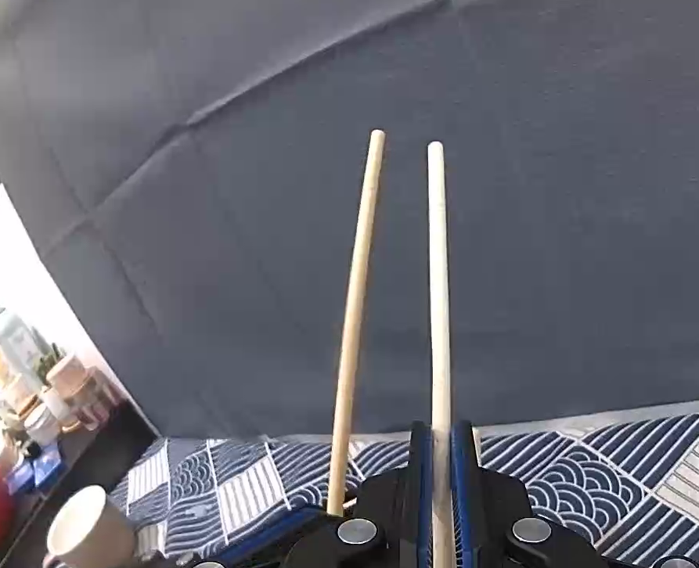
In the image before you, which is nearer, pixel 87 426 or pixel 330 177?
pixel 330 177

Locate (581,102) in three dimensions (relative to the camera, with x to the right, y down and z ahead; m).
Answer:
(0.119, -0.100, 0.224)

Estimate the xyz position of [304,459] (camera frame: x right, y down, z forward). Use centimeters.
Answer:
(-4.9, 17.5, 46.3)

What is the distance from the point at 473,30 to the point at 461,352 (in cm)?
22.4

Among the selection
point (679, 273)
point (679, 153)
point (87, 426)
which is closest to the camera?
point (679, 153)

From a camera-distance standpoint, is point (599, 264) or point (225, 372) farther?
point (225, 372)

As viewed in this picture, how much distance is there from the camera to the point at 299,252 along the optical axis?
0.36 m

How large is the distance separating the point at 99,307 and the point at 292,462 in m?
0.30

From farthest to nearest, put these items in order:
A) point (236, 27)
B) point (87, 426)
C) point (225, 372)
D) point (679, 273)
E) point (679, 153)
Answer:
1. point (87, 426)
2. point (225, 372)
3. point (236, 27)
4. point (679, 273)
5. point (679, 153)

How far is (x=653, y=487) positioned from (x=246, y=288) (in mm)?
349

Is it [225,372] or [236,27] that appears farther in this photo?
[225,372]

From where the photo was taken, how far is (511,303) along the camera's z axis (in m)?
0.31

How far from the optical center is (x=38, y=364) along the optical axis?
666mm

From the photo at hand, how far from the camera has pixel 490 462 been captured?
348mm

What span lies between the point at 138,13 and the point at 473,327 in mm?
354

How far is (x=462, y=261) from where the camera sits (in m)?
0.31

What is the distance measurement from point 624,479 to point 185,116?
0.41 meters

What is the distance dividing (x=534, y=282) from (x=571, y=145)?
0.307 feet

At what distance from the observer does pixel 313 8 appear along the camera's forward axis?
0.843 feet

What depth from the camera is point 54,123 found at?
1.349 feet

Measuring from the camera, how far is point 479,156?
26.5 centimetres

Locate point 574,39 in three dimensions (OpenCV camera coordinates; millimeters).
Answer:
(110, -130, 208)

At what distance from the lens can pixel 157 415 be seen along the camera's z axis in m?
0.62
